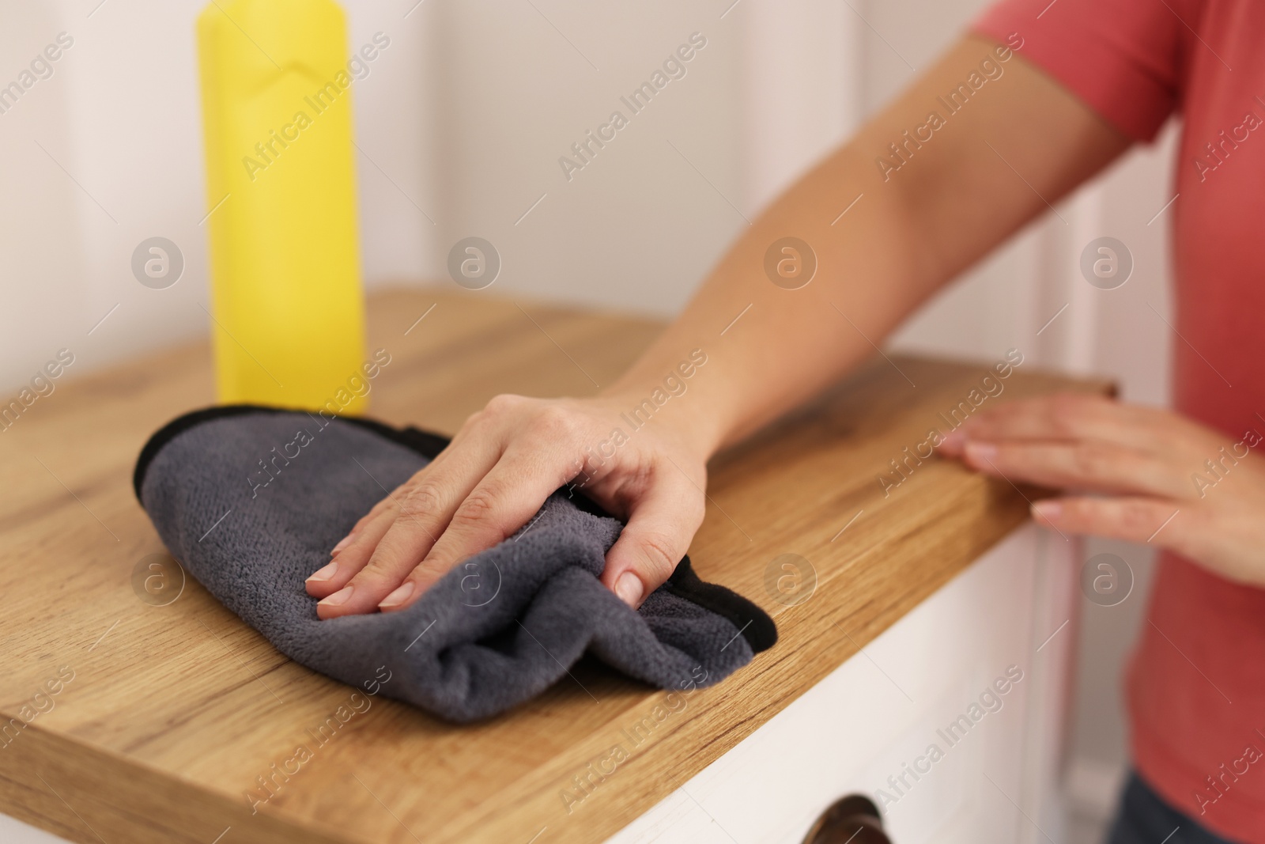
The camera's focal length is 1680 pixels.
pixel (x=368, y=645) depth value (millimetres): 661
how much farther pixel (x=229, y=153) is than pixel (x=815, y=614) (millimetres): 153
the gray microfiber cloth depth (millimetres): 664
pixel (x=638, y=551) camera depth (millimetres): 724
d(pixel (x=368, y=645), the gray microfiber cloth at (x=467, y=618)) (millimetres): 40
